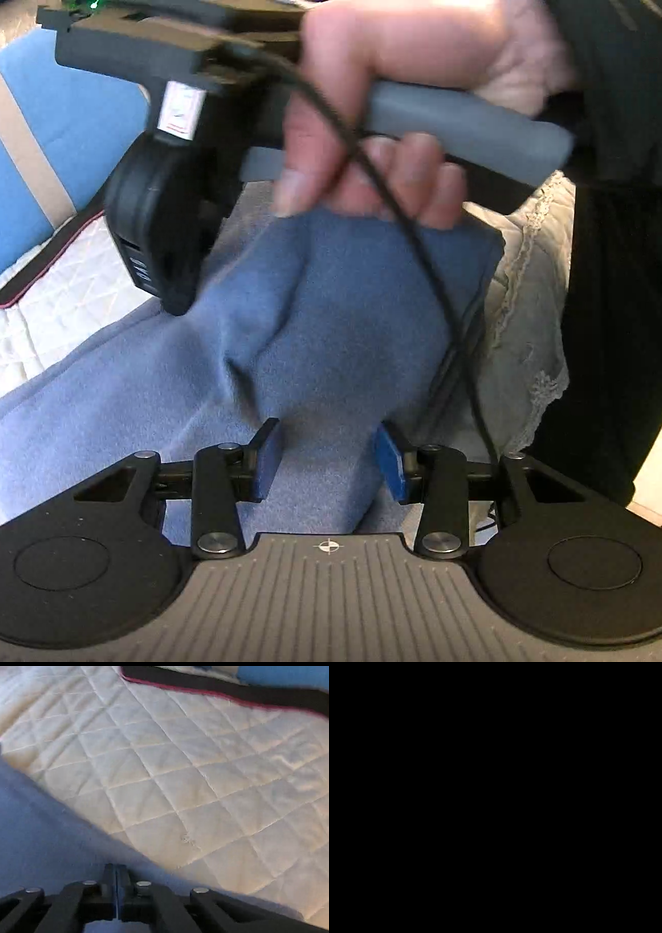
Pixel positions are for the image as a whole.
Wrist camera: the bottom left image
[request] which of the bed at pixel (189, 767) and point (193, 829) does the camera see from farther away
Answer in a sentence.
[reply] Of the pair the bed at pixel (189, 767) and point (193, 829), the one farther out is the bed at pixel (189, 767).
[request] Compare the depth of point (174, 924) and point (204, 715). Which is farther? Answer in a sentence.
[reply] For point (174, 924) versus point (204, 715), the deeper object is point (204, 715).
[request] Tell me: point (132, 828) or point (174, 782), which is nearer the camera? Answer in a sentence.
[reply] For point (132, 828) versus point (174, 782), closer to the camera is point (132, 828).
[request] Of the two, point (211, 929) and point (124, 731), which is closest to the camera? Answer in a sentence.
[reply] Point (211, 929) and point (124, 731) differ in depth, and the closer of them is point (211, 929).
